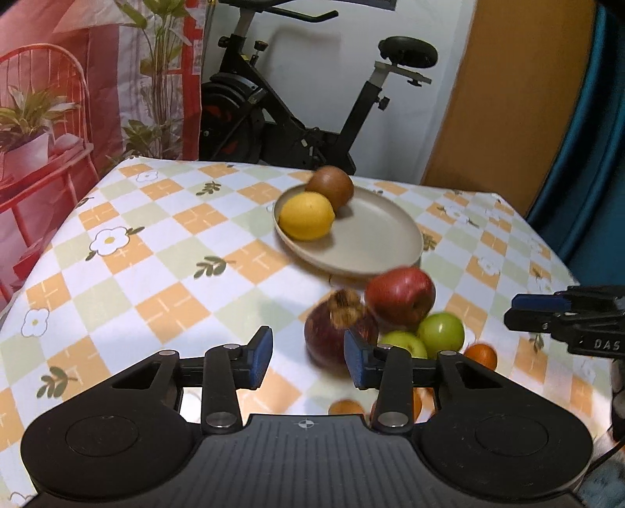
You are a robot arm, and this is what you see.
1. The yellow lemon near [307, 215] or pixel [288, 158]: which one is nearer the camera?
yellow lemon near [307, 215]
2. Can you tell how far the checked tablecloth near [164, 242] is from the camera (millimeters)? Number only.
311
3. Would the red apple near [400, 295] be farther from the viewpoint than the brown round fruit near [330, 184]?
No
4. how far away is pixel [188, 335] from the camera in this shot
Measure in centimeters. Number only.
23.3
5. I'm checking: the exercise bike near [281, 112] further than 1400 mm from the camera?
No
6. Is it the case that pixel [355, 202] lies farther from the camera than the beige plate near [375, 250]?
Yes
